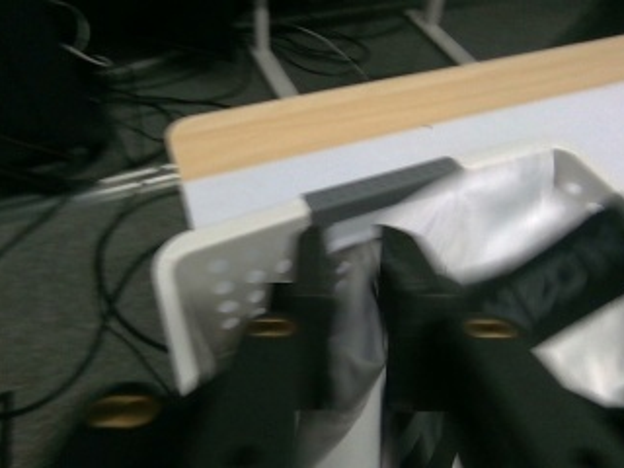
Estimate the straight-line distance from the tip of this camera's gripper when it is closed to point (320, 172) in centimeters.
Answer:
21.0

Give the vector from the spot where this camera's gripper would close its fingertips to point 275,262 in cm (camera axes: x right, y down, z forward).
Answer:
(-2.7, 0.6, 8.3)

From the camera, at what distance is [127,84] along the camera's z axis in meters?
1.509

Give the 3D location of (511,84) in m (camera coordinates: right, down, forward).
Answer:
(0.208, -0.155, 0.435)

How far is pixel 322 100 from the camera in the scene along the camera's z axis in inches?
15.99

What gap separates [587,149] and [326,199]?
10.89 inches

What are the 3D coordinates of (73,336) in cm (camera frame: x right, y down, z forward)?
(-56.8, 24.4, 100.7)

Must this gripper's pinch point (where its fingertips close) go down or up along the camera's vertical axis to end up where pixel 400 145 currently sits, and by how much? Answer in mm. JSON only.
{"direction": "up", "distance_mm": 79}

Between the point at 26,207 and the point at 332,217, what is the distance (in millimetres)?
1331

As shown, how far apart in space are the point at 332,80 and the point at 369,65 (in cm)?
18.3

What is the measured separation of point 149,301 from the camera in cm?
106.6

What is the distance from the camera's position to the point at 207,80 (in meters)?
1.535

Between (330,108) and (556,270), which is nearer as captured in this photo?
(556,270)

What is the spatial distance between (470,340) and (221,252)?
0.129 m

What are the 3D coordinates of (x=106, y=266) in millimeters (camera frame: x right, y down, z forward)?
(-544, 85, 1122)

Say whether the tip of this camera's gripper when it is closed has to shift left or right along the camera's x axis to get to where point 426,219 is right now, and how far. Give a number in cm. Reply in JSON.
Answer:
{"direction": "right", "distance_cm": 4.6}

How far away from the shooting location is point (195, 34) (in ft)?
4.614

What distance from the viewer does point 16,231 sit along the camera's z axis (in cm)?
117.8

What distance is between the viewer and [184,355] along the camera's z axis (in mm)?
145

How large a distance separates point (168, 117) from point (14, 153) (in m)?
0.453

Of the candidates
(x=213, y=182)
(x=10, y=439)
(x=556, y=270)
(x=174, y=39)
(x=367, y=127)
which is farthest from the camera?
(x=174, y=39)

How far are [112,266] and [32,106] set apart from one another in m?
0.465

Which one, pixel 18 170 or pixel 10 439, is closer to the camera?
pixel 10 439

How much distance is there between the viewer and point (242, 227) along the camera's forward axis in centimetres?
17.9

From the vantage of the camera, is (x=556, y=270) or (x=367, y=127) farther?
(x=367, y=127)

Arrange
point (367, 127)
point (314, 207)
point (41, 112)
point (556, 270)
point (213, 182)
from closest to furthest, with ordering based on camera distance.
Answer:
point (556, 270)
point (314, 207)
point (213, 182)
point (367, 127)
point (41, 112)

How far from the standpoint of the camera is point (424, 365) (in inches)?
3.11
